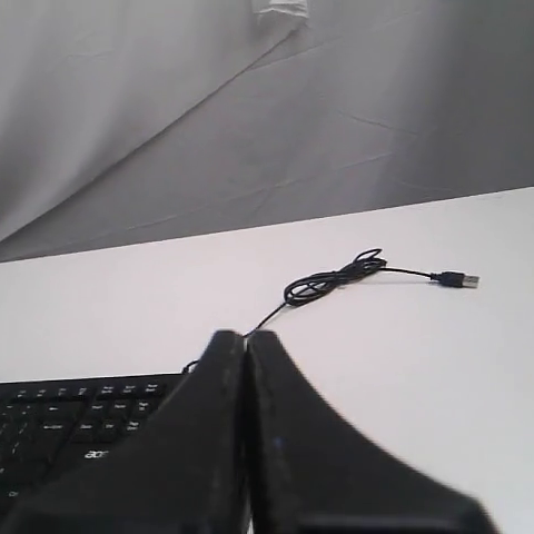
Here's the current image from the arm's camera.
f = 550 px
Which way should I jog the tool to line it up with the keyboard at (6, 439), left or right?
The keyboard at (6, 439)? left.
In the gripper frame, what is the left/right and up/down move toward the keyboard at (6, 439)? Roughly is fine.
You'd move 17 cm to the left and 21 cm down.
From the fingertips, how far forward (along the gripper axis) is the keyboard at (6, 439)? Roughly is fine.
24 cm.
